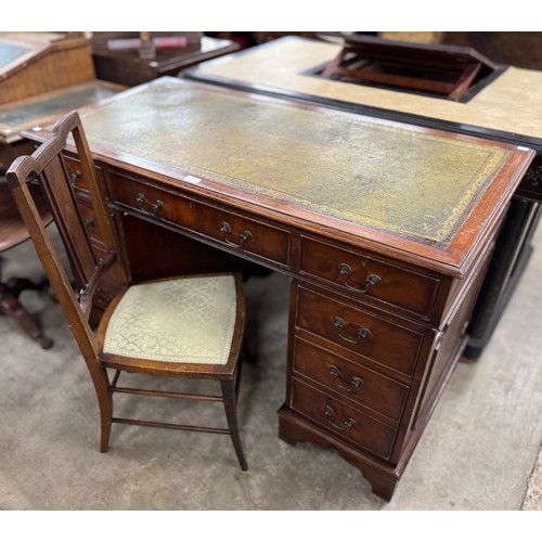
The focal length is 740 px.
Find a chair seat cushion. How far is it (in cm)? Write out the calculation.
Position in the image: (176, 321)
Opposite edges: (105, 333), (235, 310)
Apparent span = sqrt((235 - 105)^2 + (333 - 310)^2) = 132 px
Real span: about 31.8 cm
Depth = focal length * real span / apparent span = 740 * 31.8 / 132 = 178.3 cm
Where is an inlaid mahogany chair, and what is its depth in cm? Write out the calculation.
Position in the image: (137, 310)
Opposite edges: (23, 157), (244, 469)
Apparent span = sqrt((244 - 23)^2 + (469 - 157)^2) = 382 px
Real span: about 89.0 cm
Depth = focal length * real span / apparent span = 740 * 89.0 / 382 = 172.4 cm
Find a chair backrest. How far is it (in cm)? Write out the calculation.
Position in the image: (68, 229)
Opposite edges: (57, 120), (99, 385)
Apparent span = sqrt((99 - 57)^2 + (385 - 120)^2) = 268 px
Real span: about 58.2 cm
Depth = focal length * real span / apparent span = 740 * 58.2 / 268 = 160.7 cm
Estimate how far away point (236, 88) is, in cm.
209.3
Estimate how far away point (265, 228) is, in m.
1.554
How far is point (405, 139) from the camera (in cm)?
175.4
